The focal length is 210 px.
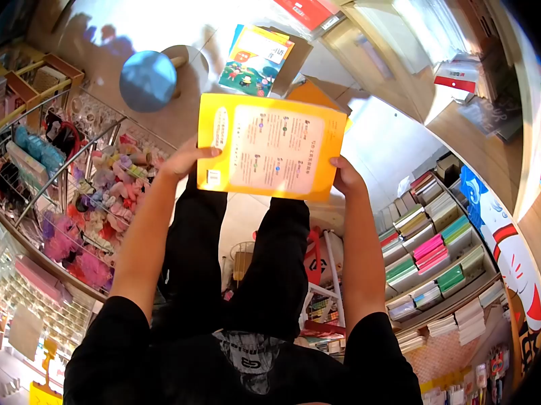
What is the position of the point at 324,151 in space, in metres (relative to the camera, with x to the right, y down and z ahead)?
(0.112, -0.105, 0.412)

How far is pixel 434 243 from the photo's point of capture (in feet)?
2.86

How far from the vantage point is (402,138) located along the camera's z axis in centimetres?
97.4

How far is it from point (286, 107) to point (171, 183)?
0.929 ft

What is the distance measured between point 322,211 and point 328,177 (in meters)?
0.90

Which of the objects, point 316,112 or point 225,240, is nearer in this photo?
point 316,112

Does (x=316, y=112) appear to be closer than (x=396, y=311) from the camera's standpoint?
Yes

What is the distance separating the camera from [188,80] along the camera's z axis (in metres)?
0.77

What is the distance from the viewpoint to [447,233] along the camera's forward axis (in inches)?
32.86

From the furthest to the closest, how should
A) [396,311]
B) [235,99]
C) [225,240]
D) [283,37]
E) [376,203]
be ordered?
[225,240], [376,203], [396,311], [283,37], [235,99]

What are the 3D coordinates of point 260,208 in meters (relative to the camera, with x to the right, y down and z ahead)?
(-0.063, 0.039, 1.308)

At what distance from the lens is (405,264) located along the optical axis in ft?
3.17

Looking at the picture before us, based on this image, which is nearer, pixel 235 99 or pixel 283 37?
pixel 235 99

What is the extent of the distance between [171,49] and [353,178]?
0.88 meters

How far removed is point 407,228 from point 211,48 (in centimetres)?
139.6

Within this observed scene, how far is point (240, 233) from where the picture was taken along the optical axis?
1511 mm

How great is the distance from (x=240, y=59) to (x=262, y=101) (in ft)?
1.30

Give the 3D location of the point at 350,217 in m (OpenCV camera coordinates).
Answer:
(0.182, 0.032, 0.447)

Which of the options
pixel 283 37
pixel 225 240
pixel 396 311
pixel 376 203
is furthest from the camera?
pixel 225 240

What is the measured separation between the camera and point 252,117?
38.3 cm

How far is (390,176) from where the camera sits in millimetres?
1147

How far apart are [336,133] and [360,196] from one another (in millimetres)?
151

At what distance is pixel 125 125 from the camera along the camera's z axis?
0.72 meters
